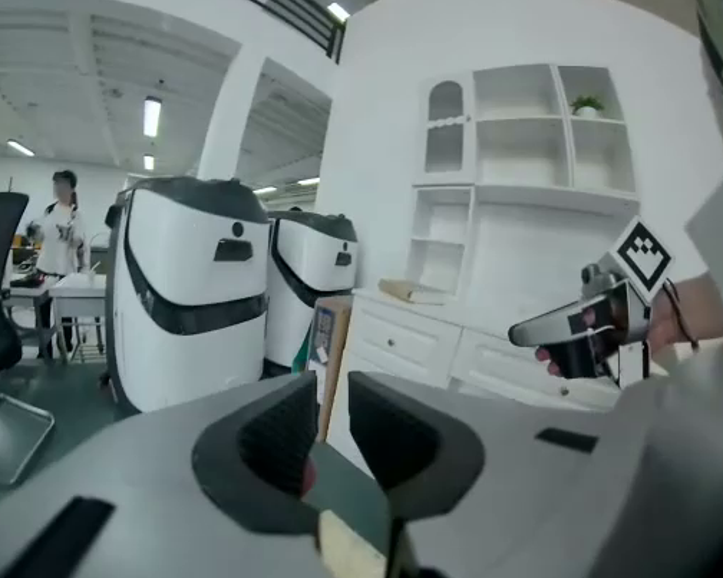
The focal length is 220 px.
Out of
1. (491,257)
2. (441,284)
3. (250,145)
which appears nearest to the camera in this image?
(491,257)

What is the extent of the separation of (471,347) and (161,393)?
3.254ft

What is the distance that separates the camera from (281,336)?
3.644 feet

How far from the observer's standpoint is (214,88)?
61.70 inches

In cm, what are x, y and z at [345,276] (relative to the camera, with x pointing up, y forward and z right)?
(7.9, 133.5, -10.1)

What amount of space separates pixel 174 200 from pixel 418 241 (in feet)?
3.47

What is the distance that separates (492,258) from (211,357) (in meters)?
1.35

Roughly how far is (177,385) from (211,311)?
0.29 m

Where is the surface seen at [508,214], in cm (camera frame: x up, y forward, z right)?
(36.8, 100.5, 78.0)

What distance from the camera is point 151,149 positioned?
9.383ft

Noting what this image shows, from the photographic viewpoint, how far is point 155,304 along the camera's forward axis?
48.9 centimetres

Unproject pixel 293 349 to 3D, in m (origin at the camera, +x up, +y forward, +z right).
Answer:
(-0.326, 1.102, -0.354)

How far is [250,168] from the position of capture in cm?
436.9

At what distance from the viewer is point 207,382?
65.0 cm

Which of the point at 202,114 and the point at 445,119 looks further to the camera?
the point at 202,114

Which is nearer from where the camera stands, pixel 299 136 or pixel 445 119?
pixel 445 119

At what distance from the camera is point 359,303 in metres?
0.82

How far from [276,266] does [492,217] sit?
1199 mm

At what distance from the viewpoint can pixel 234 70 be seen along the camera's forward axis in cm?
99.2

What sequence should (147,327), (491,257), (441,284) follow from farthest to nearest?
1. (441,284)
2. (491,257)
3. (147,327)

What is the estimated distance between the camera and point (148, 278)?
478 mm

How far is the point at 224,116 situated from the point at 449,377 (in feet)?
6.61

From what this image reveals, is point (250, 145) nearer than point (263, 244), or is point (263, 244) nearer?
point (263, 244)
